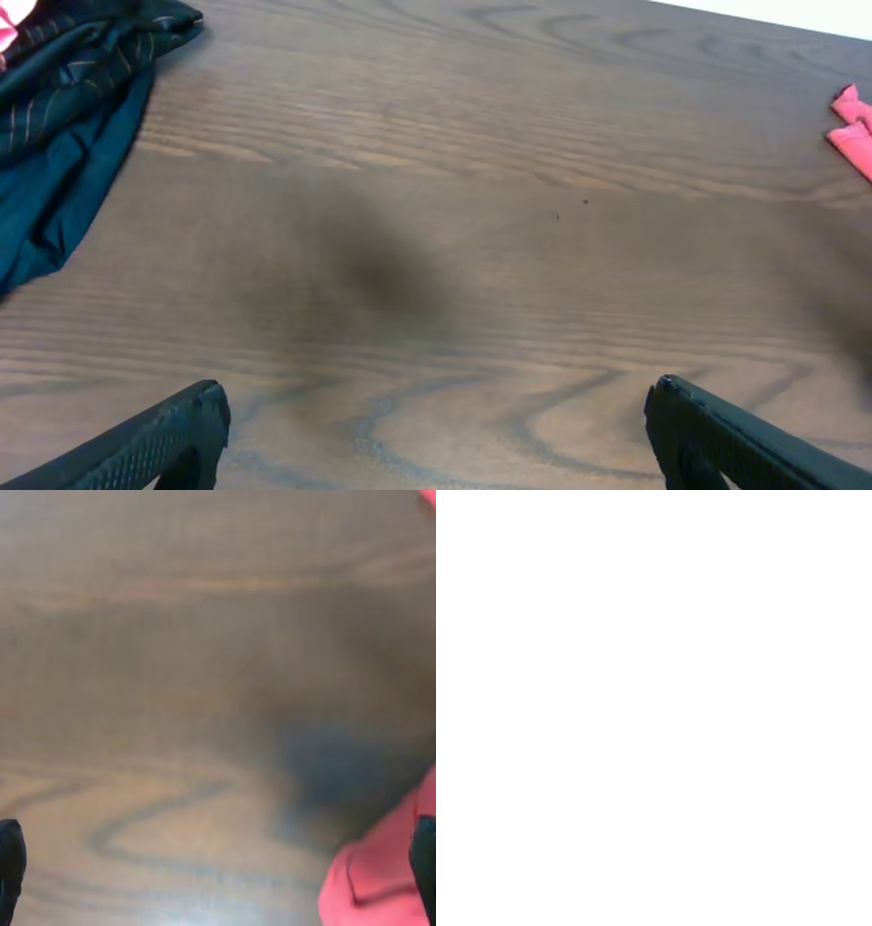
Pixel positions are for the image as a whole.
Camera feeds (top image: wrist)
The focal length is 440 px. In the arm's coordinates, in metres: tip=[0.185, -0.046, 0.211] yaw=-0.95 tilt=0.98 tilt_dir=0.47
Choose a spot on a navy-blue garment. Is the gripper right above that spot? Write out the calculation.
Navy-blue garment: at (55, 179)
Going straight down, the gripper lands at: (358, 462)
Offset right in the picture ≈ -0.225 m
Offset up in the picture ≈ 0.166 m
Picture right, in the arm's axes = (cos(yaw), sin(yaw)) = (cos(-0.95), sin(-0.95)) = (0.582, -0.813)
Picture up, in the arm's axes = (-sin(yaw), cos(yaw)) = (0.813, 0.582)
Move = offset right × picture right + offset up × picture up = -0.225 × (0.582, -0.813) + 0.166 × (0.813, 0.582) = (0.004, 0.280) m
Goal = tip + move = (0.185, -0.046) + (0.004, 0.280) = (0.189, 0.234) m
Distance to move = √(0.004² + 0.280²) = 0.280 m
Lined up (within 0.02 m)? 0.280 ≥ 0.02, so no
